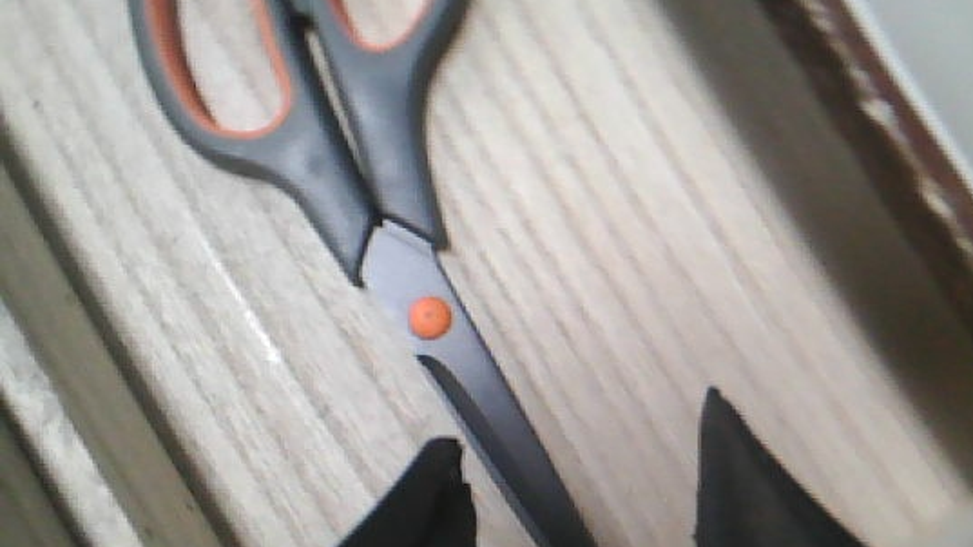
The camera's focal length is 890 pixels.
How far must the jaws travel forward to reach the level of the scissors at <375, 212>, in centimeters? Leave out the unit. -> 9.8
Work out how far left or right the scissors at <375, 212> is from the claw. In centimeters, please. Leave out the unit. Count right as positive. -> -5.0
